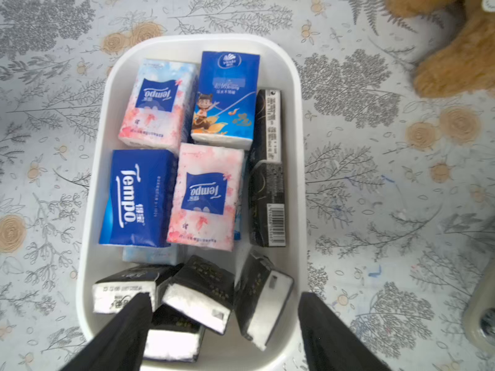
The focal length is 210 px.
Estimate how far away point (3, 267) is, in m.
0.222
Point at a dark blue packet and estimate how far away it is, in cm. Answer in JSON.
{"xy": [142, 169], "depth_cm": 16.4}
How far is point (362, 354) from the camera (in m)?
0.061
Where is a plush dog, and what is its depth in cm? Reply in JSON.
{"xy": [466, 66], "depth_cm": 18.9}
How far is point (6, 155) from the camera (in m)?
0.244
